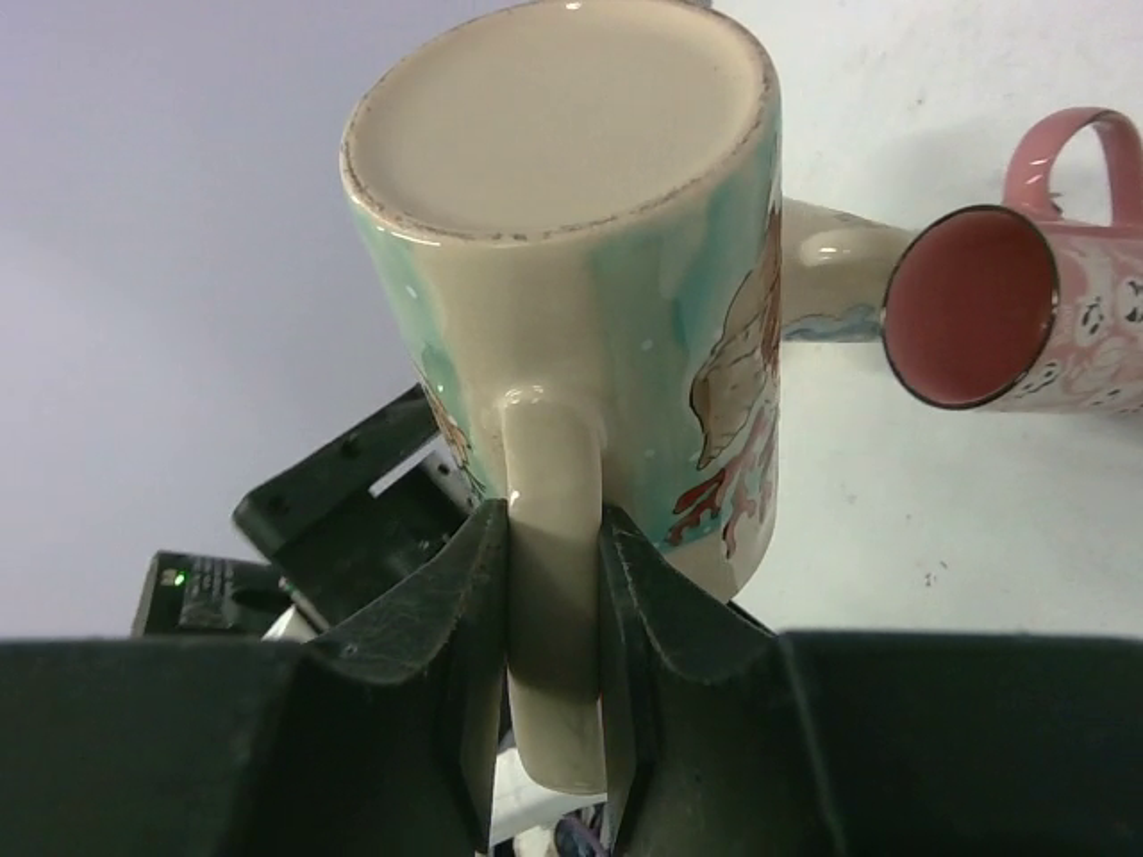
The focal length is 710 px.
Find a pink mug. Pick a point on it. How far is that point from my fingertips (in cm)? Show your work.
Where the fingertips would meet: pixel (554, 514), depth ≈ 14.9 cm
Pink mug: pixel (1013, 302), depth ≈ 35.6 cm
Forward = object depth - fingertip depth = 35.6 - 14.9 = 20.7 cm
Right of the fingertips ≈ 23.1 cm
Down from the fingertips ≈ -8.2 cm
Distance = sqrt(forward^2 + right^2 + down^2) = sqrt(20.7^2 + 23.1^2 + (-8.2)^2) = 32.1 cm
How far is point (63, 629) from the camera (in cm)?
65.0
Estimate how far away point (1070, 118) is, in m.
0.270
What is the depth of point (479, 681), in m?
0.102
